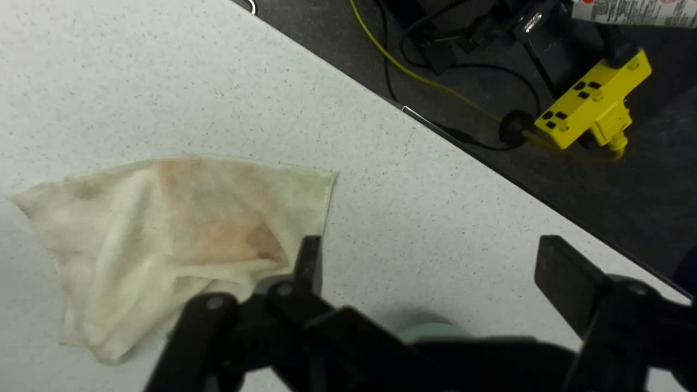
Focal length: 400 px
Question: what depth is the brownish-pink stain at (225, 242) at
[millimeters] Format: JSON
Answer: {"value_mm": 392}

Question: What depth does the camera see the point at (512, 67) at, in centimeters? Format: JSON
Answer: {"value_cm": 123.0}

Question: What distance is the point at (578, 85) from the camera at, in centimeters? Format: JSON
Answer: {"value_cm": 40.2}

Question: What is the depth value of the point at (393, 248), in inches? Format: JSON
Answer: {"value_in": 16.4}

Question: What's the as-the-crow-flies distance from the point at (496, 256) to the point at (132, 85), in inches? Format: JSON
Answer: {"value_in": 15.3}

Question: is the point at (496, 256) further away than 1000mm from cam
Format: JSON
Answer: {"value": false}

